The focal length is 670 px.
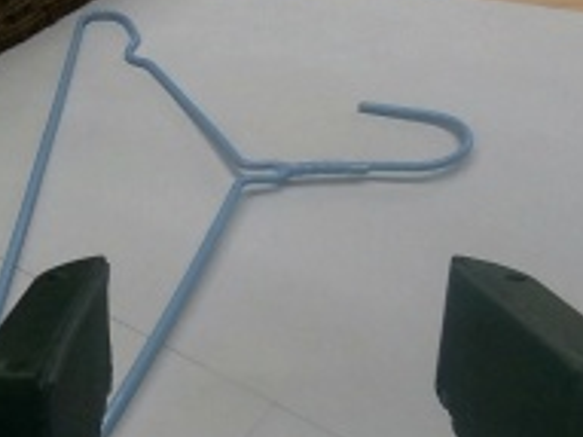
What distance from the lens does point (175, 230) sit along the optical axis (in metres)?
0.269

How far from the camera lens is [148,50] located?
394 mm

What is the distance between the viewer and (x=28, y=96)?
1.188ft

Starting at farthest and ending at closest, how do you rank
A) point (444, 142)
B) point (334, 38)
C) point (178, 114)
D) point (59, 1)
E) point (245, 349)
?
point (59, 1)
point (334, 38)
point (178, 114)
point (444, 142)
point (245, 349)

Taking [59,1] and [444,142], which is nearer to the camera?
[444,142]

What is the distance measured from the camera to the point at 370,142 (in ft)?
1.012

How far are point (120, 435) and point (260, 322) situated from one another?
0.062 metres

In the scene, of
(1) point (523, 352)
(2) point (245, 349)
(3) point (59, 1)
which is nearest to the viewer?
(1) point (523, 352)

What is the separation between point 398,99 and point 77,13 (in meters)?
0.234

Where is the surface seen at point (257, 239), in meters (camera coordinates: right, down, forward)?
(-0.014, 0.009, 0.262)

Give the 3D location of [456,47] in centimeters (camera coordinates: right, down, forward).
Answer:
(8.5, -8.9, 36.9)

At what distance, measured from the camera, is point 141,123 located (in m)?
0.333

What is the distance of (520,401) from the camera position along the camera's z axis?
0.275 ft

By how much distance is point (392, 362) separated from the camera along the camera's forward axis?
214 millimetres

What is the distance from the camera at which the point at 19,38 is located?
41.1 cm

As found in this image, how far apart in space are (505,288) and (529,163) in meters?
0.210

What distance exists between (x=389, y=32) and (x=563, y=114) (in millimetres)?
115

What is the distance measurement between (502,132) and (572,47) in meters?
0.089

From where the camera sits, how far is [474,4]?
0.407m

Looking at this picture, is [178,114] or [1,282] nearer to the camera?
[1,282]

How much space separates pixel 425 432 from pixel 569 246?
0.098 m

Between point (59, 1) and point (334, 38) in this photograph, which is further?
point (59, 1)

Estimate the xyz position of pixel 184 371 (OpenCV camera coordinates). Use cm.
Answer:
(-3.6, 5.1, 21.5)
